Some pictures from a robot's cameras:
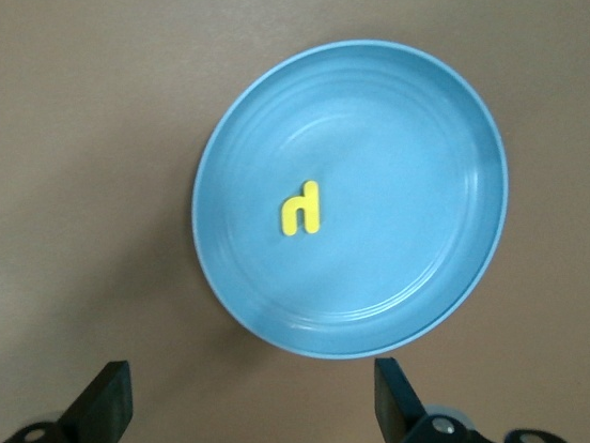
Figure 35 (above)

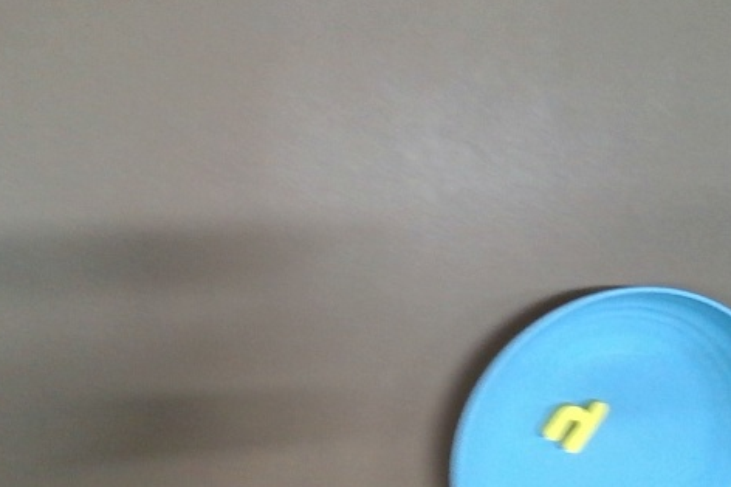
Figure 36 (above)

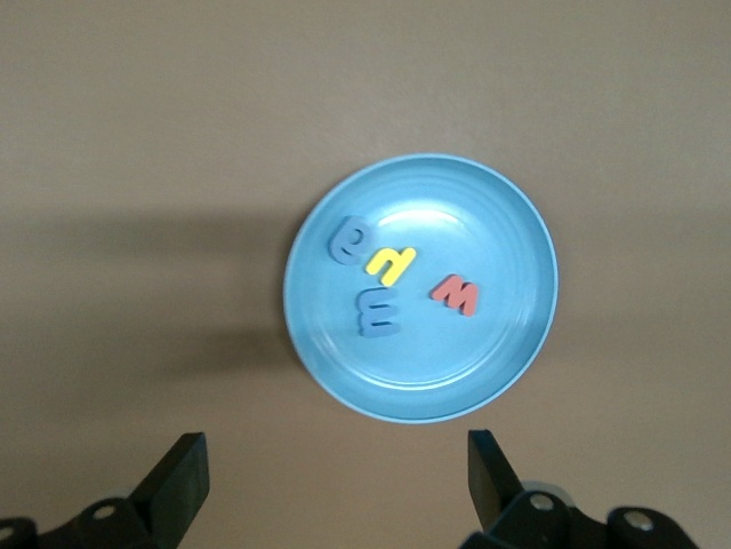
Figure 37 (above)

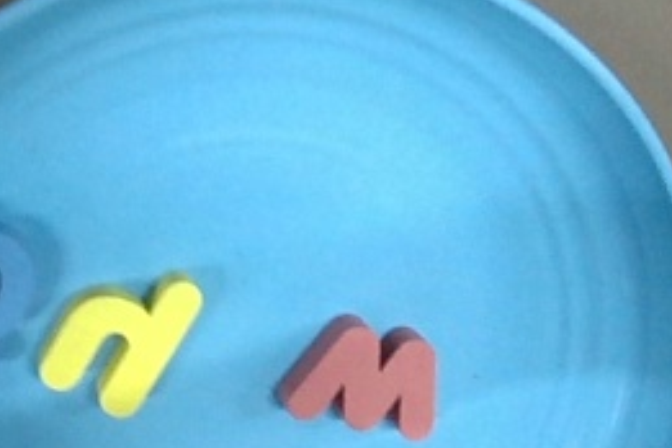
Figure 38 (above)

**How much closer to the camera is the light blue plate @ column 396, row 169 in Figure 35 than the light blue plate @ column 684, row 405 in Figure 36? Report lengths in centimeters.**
7.8 cm.

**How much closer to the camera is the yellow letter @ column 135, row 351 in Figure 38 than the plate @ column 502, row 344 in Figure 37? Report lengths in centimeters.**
13.6 cm.

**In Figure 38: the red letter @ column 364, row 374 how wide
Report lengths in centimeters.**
2.3 cm.

